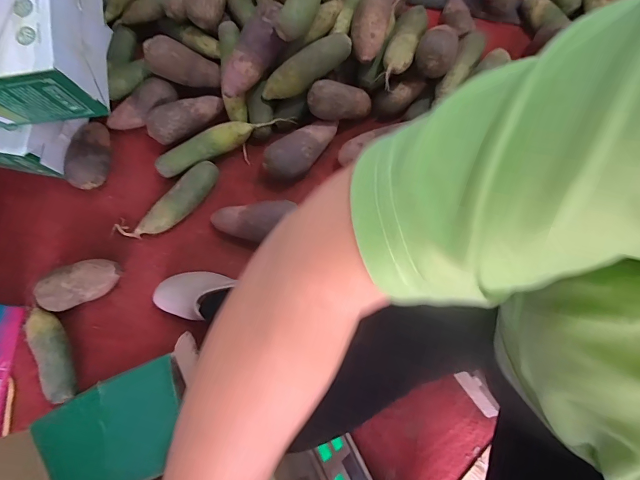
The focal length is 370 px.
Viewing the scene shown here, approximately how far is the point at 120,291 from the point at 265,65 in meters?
0.527

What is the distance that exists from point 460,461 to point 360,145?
0.613m

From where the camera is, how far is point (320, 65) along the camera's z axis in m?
0.713

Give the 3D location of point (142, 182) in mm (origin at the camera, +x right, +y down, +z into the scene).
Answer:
(-377, -122, 784)

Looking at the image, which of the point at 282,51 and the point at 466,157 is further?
the point at 282,51

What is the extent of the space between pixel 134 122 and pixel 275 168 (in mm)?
329

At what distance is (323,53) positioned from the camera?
70.3cm

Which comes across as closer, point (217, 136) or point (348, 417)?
point (348, 417)

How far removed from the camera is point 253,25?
26.87 inches

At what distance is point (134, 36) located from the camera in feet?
2.744

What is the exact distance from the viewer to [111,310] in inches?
28.12

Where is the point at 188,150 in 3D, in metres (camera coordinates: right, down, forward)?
(-0.263, -0.179, 0.738)

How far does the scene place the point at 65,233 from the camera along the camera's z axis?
75.3 centimetres

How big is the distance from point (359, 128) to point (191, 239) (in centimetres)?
42.7

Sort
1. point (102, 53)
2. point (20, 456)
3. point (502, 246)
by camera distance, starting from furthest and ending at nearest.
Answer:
point (102, 53), point (20, 456), point (502, 246)

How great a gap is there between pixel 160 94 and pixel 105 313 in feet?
1.480

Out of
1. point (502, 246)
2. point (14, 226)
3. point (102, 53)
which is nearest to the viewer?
point (502, 246)

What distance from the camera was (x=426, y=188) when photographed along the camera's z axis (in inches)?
5.27

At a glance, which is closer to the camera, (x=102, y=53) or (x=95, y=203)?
(x=102, y=53)

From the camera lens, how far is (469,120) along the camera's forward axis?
133 millimetres

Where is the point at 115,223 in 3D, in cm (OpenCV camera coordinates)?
(-41.8, -3.3, 75.4)

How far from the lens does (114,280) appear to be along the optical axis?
694mm

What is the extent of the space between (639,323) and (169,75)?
0.841 metres
